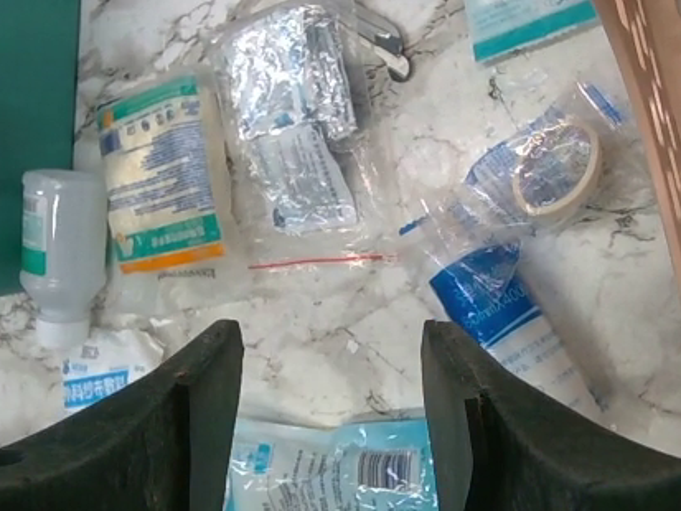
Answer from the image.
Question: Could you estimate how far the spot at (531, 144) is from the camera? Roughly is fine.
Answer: From the lens, the spot at (531, 144) is about 24 centimetres away.

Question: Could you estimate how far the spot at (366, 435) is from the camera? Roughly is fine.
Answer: From the lens, the spot at (366, 435) is about 29 centimetres away.

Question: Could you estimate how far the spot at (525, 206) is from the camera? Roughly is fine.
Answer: From the lens, the spot at (525, 206) is about 23 centimetres away.

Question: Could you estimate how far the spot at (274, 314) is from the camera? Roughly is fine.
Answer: From the lens, the spot at (274, 314) is about 33 centimetres away.

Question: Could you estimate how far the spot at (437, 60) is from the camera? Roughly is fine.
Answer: From the lens, the spot at (437, 60) is about 27 centimetres away.

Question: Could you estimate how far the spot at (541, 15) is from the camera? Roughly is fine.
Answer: From the lens, the spot at (541, 15) is about 24 centimetres away.

